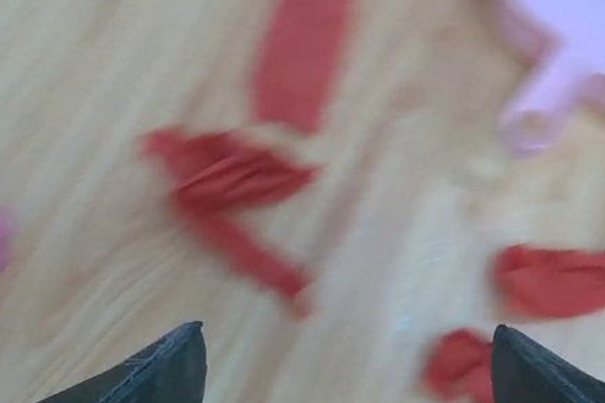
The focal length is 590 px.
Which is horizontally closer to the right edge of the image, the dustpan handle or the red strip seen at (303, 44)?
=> the dustpan handle
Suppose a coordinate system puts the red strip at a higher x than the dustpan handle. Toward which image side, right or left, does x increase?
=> left
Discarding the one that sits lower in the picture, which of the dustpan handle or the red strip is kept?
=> the red strip
